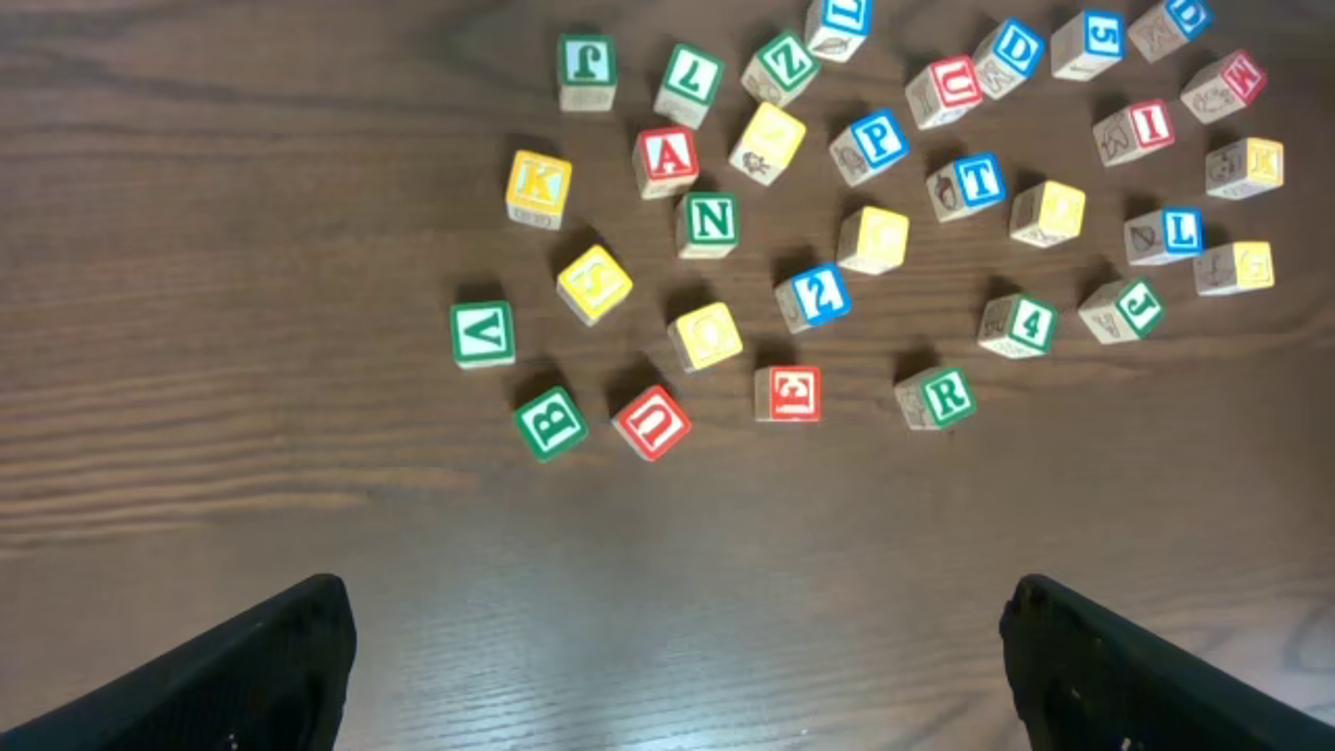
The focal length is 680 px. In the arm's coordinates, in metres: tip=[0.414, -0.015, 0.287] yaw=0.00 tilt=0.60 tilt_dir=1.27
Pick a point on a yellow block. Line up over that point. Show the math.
Yellow block: at (539, 174)
Where the gripper would land: (564, 495)
Gap right in the image ~ -0.020 m
Gap up in the image ~ 0.170 m
Image right, in the arm's axes = (cos(yaw), sin(yaw)) = (cos(0.00), sin(0.00)) = (1.000, 0.000)
Image up, in the arm's axes = (-sin(yaw), cos(yaw)) = (0.000, 1.000)
Move = gap right * image right + gap up * image up = -0.020 * (1.000, 0.000) + 0.170 * (0.000, 1.000) = (-0.020, 0.170) m
Target = tip + move = (0.414, -0.015) + (-0.020, 0.170) = (0.394, 0.155) m
Length of the move = sqrt((-0.020)**2 + 0.170**2) = 0.171 m
Lined up already (within 0.02 m)? 0.171 >= 0.02, so no
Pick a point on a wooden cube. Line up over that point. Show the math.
Wooden cube: at (1046, 211)
Where the gripper would land: (564, 495)
Gap right in the image ~ 0.289 m
Gap up in the image ~ 0.175 m
Image right, in the arm's axes = (cos(yaw), sin(yaw)) = (cos(0.00), sin(0.00)) = (1.000, 0.000)
Image up, in the arm's axes = (-sin(yaw), cos(yaw)) = (0.000, 1.000)
Move = gap right * image right + gap up * image up = 0.289 * (1.000, 0.000) + 0.175 * (0.000, 1.000) = (0.289, 0.175) m
Target = tip + move = (0.414, -0.015) + (0.289, 0.175) = (0.703, 0.160) m
Length of the move = sqrt(0.289**2 + 0.175**2) = 0.338 m
Lined up already (within 0.02 m)? 0.338 >= 0.02, so no
